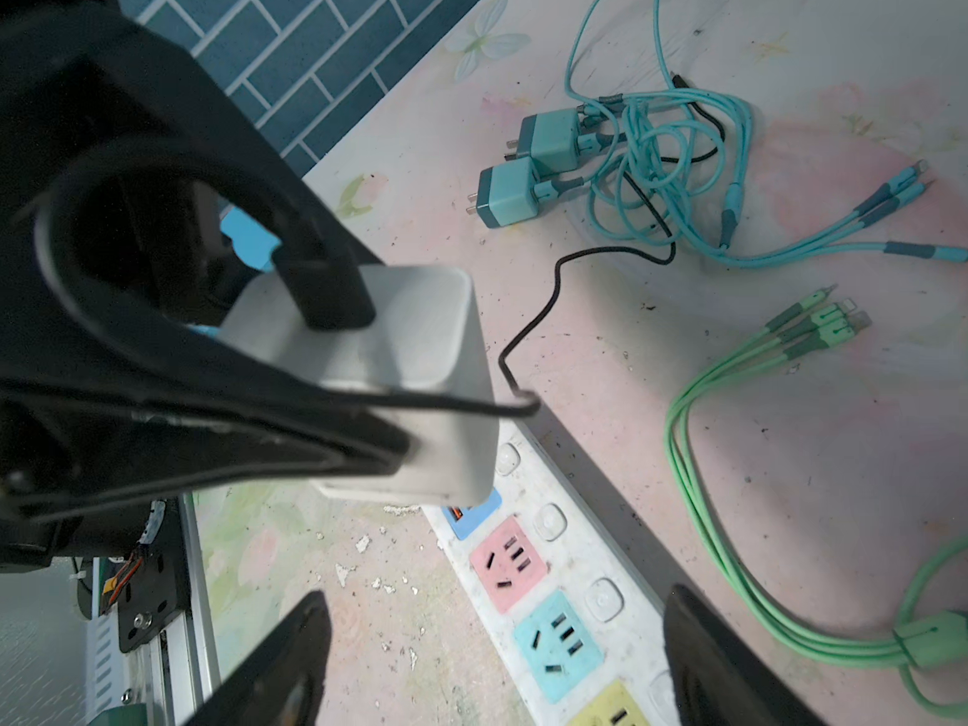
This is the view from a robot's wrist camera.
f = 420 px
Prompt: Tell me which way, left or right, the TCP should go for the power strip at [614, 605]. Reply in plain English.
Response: The power strip at [614, 605]? right.

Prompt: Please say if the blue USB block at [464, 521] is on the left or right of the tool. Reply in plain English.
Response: The blue USB block at [464, 521]? left.

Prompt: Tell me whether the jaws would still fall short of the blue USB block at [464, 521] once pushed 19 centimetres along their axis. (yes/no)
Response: No

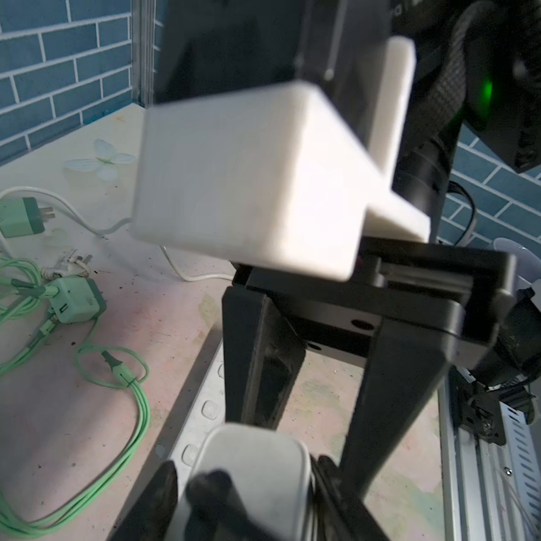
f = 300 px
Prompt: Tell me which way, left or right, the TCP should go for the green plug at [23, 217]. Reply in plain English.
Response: The green plug at [23, 217]? left.

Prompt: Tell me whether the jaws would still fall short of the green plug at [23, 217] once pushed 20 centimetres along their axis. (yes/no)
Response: Yes

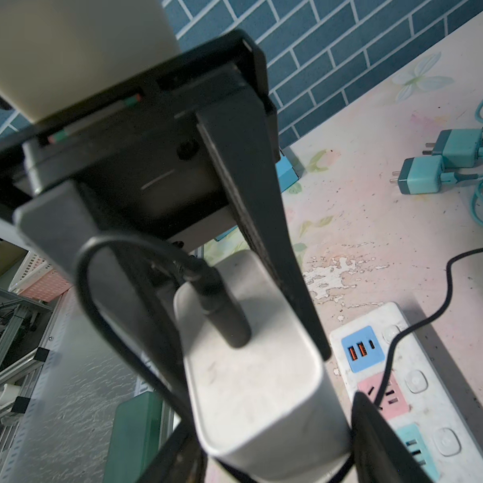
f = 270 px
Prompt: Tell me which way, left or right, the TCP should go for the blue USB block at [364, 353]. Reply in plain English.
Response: The blue USB block at [364, 353]? right.

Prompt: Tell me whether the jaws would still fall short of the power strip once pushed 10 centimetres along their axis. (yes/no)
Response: No

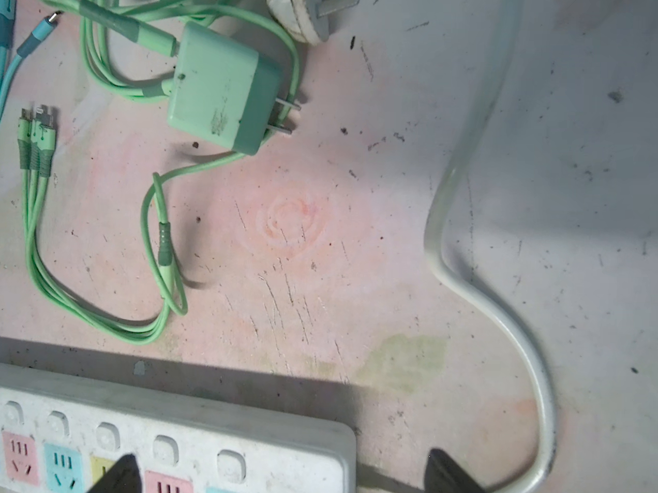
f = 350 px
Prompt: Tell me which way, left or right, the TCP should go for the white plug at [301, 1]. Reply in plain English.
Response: The white plug at [301, 1]? right.

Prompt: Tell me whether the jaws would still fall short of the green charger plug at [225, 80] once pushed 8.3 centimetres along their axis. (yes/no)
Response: Yes

